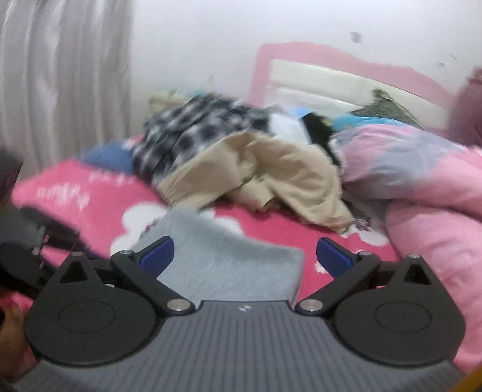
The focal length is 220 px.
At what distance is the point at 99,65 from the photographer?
1.079 metres

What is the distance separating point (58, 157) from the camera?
1.053 metres

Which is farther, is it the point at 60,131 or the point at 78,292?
the point at 60,131

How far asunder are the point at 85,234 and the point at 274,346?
33.9 cm

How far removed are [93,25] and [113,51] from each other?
0.267m

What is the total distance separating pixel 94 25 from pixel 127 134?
34.24 inches

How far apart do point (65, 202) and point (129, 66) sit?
4.620 ft

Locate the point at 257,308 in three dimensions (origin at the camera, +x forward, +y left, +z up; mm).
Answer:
(60, -4, -33)

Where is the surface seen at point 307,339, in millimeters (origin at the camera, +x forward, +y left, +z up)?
(47, -16, -37)

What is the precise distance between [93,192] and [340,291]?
45.5 cm

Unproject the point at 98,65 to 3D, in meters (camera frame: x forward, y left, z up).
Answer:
(1.072, 0.943, 0.831)

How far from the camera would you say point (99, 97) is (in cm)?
115.7

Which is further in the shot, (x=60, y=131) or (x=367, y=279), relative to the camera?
(x=60, y=131)

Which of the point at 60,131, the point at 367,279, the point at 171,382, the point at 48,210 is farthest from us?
the point at 60,131

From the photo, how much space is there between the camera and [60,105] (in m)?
0.965

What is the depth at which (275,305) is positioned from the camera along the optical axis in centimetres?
6.1

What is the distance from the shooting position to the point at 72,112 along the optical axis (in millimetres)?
1064

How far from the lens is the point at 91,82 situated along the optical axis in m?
1.086

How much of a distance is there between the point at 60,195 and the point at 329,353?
0.508 meters

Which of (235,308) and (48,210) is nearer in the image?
(235,308)

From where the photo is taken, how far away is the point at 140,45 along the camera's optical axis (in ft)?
4.454

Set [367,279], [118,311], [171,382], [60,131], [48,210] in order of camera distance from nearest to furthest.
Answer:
[171,382], [118,311], [367,279], [48,210], [60,131]

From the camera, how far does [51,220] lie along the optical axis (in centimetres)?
16.9
